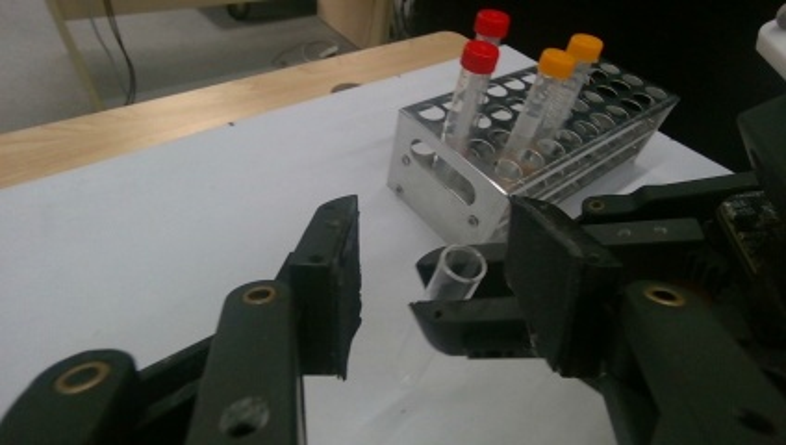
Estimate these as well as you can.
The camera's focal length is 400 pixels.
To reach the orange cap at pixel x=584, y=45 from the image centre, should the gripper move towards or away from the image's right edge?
Towards
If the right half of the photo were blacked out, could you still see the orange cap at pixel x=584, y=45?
No
